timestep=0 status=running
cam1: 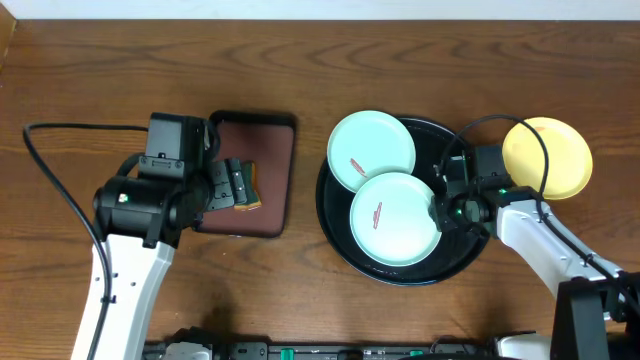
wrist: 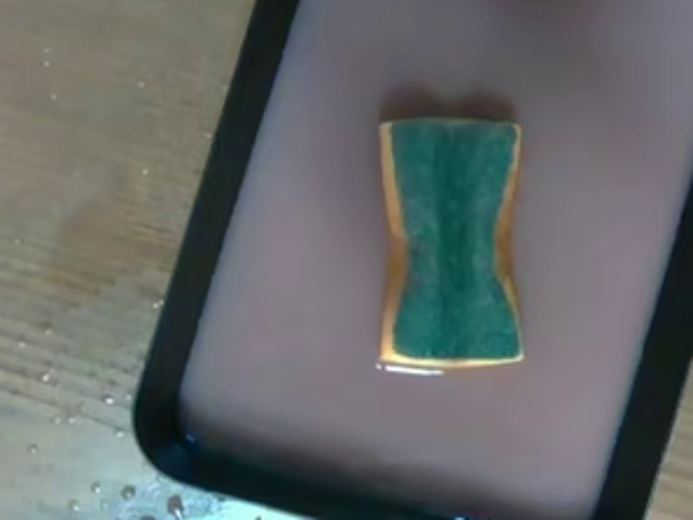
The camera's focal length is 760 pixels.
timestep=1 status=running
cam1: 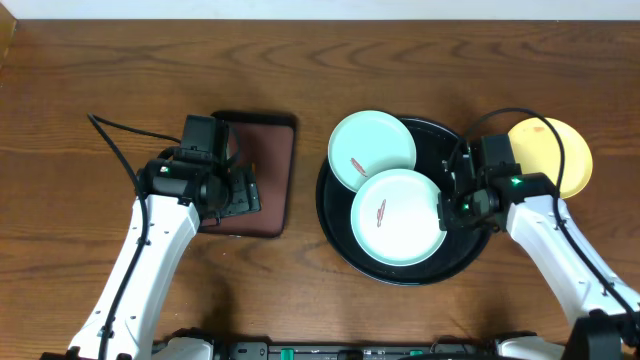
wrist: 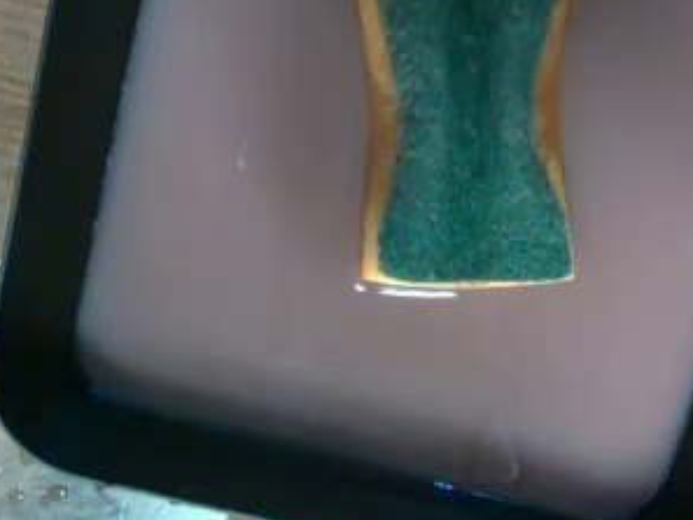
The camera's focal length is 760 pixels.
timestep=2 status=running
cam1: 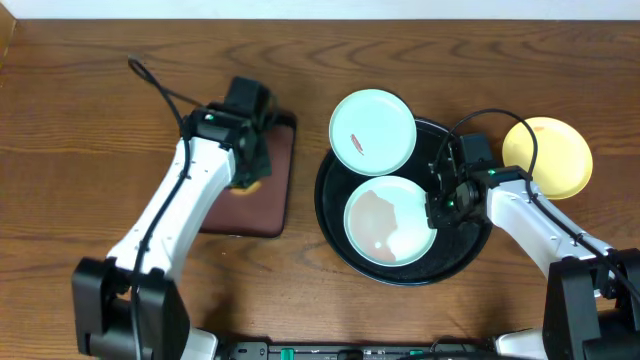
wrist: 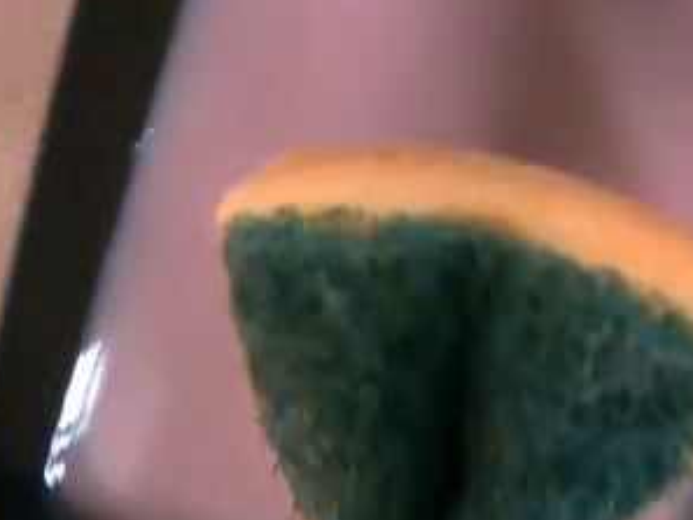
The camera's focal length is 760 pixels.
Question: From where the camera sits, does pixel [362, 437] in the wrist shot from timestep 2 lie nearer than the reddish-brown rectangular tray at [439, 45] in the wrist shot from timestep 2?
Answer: yes

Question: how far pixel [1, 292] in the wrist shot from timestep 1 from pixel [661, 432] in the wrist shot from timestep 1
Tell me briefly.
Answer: Estimated: 0.180 meters.

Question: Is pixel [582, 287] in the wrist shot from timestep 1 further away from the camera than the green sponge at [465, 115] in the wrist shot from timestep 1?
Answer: yes

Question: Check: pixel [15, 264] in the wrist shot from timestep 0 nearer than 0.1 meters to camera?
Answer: no

